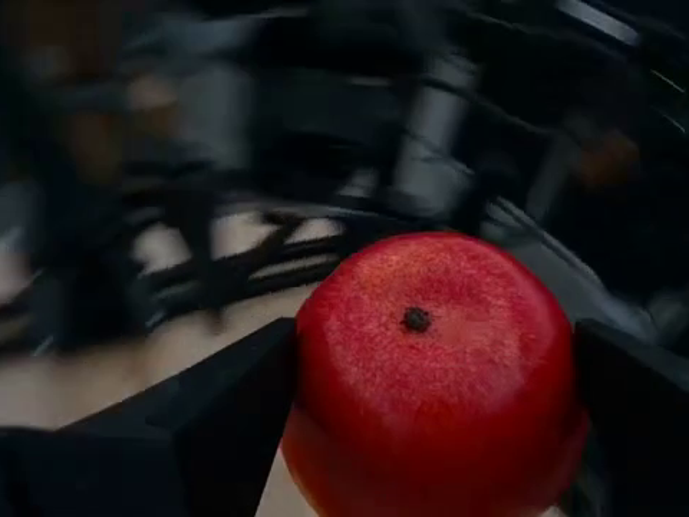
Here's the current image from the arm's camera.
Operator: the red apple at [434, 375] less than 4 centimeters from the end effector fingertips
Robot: Yep.
